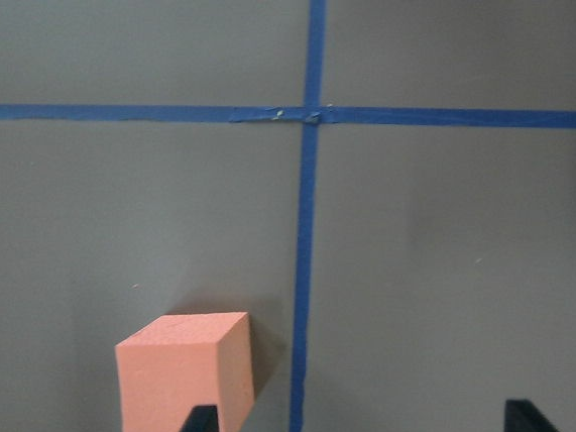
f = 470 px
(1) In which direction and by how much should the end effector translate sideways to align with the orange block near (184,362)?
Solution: Left by 86 mm.
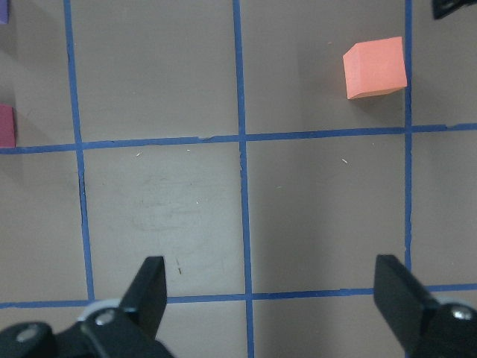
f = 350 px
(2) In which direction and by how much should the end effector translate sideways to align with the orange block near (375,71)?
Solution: Right by 145 mm.
